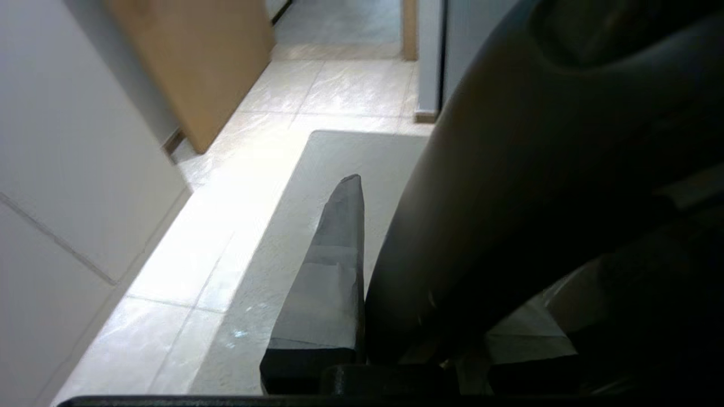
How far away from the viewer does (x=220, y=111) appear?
2129 mm

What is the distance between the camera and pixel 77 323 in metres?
1.293

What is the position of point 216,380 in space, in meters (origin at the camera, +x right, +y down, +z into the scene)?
(-0.139, 0.165, 0.350)

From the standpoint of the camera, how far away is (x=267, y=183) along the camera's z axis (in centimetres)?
181.6

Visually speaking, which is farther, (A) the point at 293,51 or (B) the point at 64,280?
(A) the point at 293,51

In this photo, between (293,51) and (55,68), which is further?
(293,51)

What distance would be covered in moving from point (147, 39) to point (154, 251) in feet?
2.993

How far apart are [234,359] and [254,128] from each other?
1962 millimetres

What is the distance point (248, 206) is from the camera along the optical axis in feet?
5.643

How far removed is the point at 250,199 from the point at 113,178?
0.556 metres

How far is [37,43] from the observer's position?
1.077 meters

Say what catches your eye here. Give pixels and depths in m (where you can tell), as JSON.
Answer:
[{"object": "dark handle", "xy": [509, 187]}, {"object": "floor", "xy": [187, 237], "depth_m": 1.630}]

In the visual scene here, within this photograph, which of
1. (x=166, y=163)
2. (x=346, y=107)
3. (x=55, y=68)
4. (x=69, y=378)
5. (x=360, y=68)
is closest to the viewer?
(x=55, y=68)

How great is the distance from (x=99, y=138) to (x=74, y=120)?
104 mm

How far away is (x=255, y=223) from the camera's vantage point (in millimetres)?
1639

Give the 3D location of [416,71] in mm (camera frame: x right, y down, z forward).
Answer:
(348, -890, 2387)

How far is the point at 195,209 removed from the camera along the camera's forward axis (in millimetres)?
1744

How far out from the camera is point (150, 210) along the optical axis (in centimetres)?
157.1
